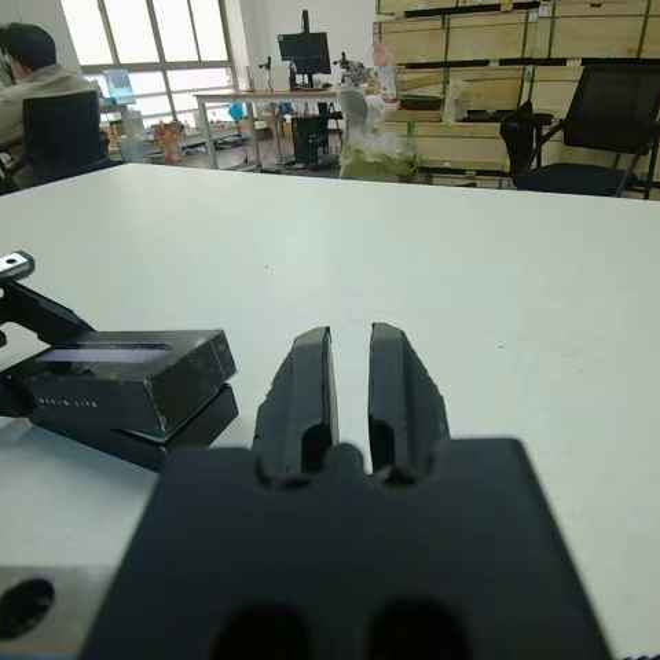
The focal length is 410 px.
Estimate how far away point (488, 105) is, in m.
2.242
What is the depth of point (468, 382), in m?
0.241
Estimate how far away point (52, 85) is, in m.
1.733
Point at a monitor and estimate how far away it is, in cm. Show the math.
Pixel: (305, 48)
Endpoints: (280, 55), (328, 52)
Span in pixels = √((328 − 280)² + (55 − 52)²) = 48 px
Real span ≈ 38.3 cm
Distance from the camera = focal length × real span / span in pixels = 410 × 38.3 / 48 = 327.1 cm
